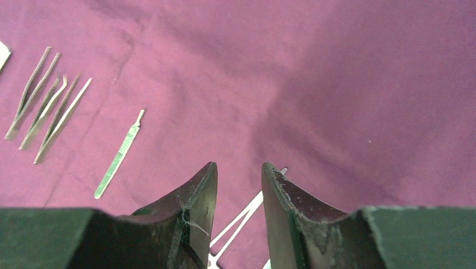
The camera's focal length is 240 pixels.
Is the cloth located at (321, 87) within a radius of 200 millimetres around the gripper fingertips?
yes
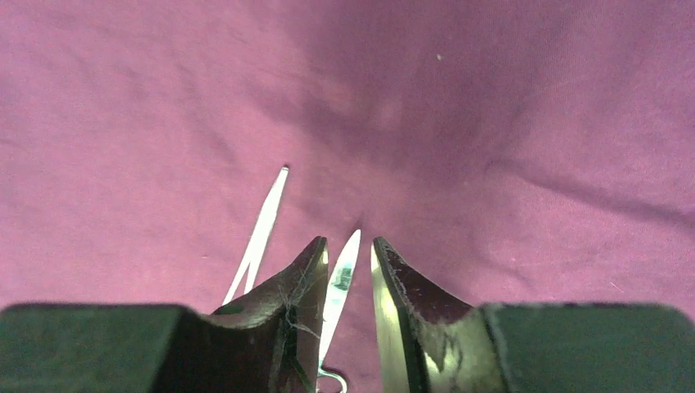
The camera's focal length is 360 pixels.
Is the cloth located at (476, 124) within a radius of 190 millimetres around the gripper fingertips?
yes
